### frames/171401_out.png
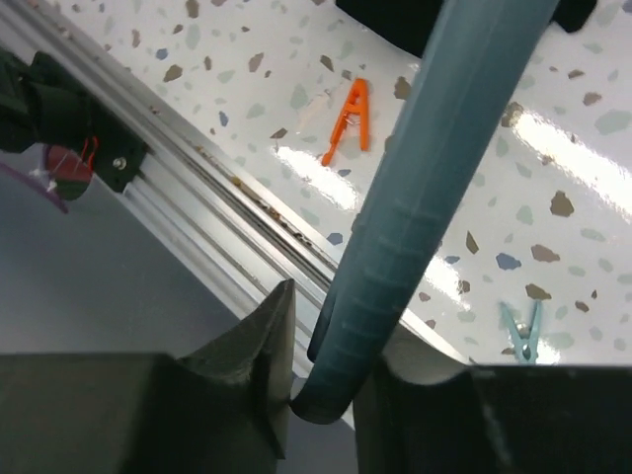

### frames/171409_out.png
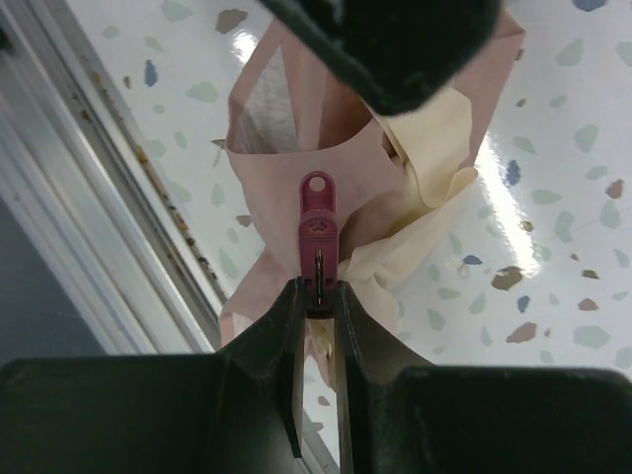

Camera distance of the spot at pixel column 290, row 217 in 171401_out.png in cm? Around 37.4cm
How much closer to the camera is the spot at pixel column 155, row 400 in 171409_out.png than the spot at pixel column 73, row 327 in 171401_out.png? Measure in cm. 47.2cm
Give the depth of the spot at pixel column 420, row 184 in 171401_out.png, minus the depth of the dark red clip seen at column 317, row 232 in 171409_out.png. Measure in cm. -7.2cm
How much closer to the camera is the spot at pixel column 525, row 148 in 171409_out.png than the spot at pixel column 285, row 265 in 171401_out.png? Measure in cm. 15.9cm
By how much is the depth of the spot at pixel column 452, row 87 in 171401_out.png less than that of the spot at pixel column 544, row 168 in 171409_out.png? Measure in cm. 16.7cm
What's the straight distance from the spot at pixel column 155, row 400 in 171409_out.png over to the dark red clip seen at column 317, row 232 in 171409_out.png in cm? Around 10.4cm
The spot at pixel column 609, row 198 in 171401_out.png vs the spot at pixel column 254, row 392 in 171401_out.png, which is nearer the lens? The spot at pixel column 254, row 392 in 171401_out.png
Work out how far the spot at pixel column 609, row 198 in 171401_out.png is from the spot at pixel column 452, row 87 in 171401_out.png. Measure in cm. Around 29.0cm
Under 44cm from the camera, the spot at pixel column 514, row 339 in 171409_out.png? Yep
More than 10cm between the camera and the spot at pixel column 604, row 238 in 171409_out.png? Yep
